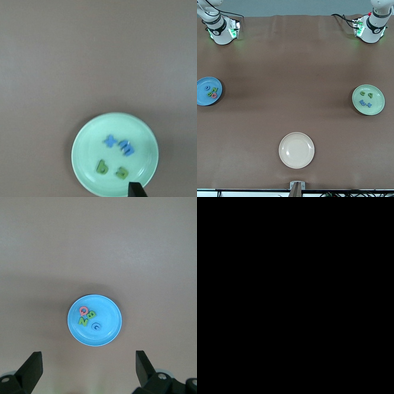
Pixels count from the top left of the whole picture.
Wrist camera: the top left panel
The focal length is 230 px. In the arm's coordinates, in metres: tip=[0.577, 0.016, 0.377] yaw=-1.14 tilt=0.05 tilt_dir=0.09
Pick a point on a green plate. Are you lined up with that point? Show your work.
Green plate: at (88, 153)
Going straight down, the gripper lands at: (68, 128)
Gap right in the image ≈ 0.046 m
Gap up in the image ≈ -0.060 m
Image right, in the arm's axes = (cos(yaw), sin(yaw)) = (cos(-1.14), sin(-1.14)) = (0.418, -0.909)
Image up, in the arm's axes = (-sin(yaw), cos(yaw)) = (0.909, 0.418)
Move = gap right × image right + gap up × image up = 0.046 × (0.418, -0.909) + (-0.060) × (0.909, 0.418) = (-0.035, -0.067) m
Goal = tip + move = (0.577, 0.016) + (-0.035, -0.067) = (0.542, -0.051) m
Length of the move = √((-0.035)² + (-0.067)²) = 0.076 m
Lined up (within 0.02 m)? 0.076 ≥ 0.02, so no
